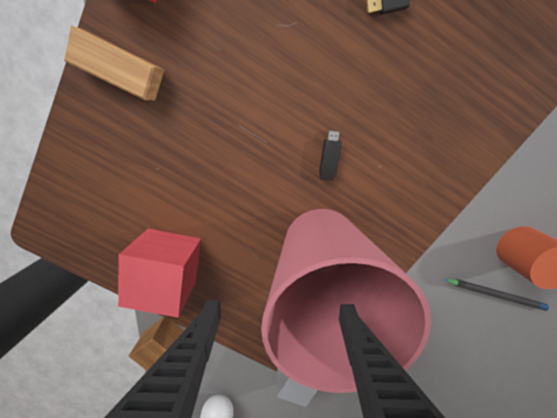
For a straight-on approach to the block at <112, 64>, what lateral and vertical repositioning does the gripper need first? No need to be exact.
116 millimetres to the left, 140 millimetres up.
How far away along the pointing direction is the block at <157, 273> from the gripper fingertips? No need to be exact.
Around 47 millimetres.
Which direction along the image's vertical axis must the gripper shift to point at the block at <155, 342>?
Down.
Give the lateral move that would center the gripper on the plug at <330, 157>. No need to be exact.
38 millimetres to the right.
